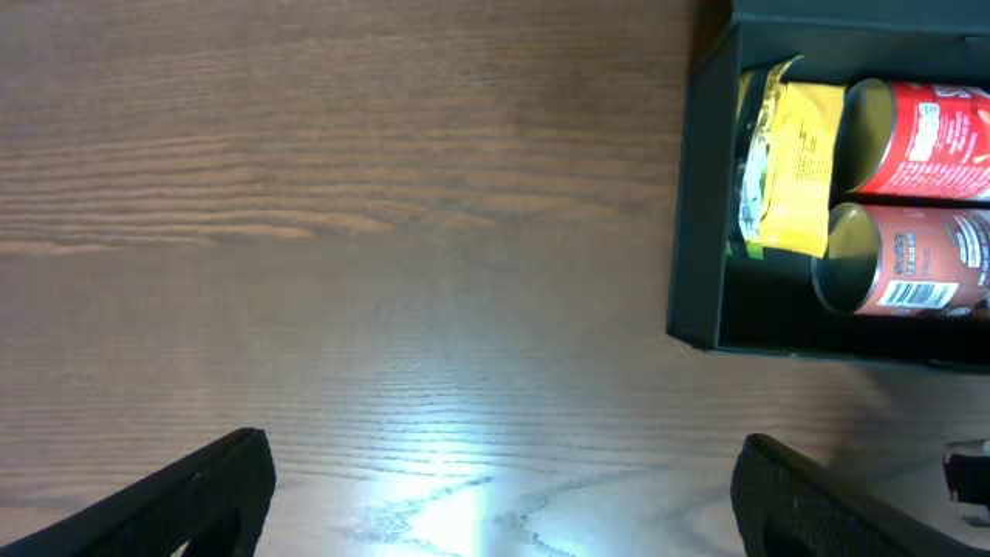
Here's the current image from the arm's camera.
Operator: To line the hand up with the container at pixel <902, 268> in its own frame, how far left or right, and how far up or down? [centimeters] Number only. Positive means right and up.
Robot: 22.3, -4.3
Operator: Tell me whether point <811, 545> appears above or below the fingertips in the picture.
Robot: below
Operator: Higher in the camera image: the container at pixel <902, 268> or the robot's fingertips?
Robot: the container at pixel <902, 268>
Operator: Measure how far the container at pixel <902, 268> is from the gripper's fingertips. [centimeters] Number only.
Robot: 28.9
